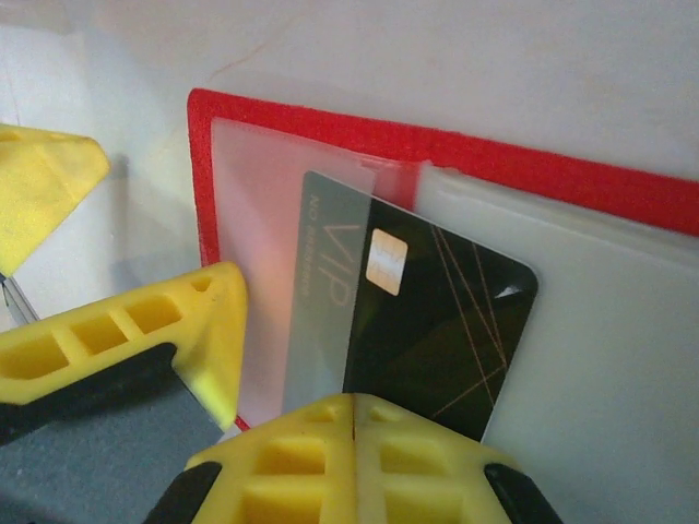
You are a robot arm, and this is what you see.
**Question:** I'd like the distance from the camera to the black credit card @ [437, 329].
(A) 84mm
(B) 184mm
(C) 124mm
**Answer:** A

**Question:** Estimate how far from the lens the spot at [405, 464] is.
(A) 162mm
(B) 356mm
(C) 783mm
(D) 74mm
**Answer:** D

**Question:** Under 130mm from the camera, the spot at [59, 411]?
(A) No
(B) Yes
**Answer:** B

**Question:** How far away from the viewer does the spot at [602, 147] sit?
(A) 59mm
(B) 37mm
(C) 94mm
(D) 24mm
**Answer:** A

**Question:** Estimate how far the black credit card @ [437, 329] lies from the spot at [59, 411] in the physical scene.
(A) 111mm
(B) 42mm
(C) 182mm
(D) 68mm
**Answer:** D

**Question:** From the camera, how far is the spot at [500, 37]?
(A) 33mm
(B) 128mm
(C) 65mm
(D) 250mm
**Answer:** C

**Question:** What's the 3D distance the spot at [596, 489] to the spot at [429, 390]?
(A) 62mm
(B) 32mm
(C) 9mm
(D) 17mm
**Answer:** B

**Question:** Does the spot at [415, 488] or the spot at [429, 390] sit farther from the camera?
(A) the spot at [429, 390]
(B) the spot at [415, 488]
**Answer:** A

